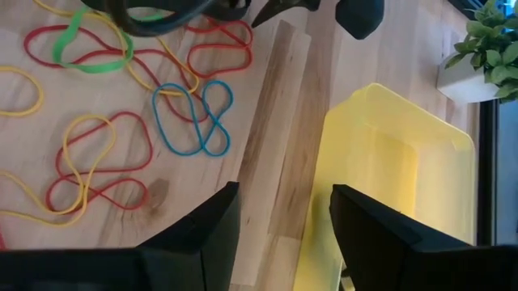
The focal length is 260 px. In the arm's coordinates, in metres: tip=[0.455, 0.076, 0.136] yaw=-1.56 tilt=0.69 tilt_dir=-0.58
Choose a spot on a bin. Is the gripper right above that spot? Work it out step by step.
Bin: pixel (380, 153)
Where the gripper would land: (210, 195)
Gap right in the image: about 0.218 m
Gap up in the image: about 0.053 m
Image right, in the arm's axes = (cos(yaw), sin(yaw)) = (cos(-1.56), sin(-1.56)) = (0.011, -1.000)
Image up, in the arm's axes = (-sin(yaw), cos(yaw)) = (1.000, 0.011)
Move = gap right * image right + gap up * image up = 0.218 * (0.011, -1.000) + 0.053 * (1.000, 0.011) = (0.055, -0.217) m
Goal = tip + move = (0.455, 0.076) + (0.055, -0.217) = (0.510, -0.141) m
Length of the move = sqrt(0.055^2 + (-0.217)^2) = 0.224 m
Lined up (within 0.02 m)? 0.224 >= 0.02, so no
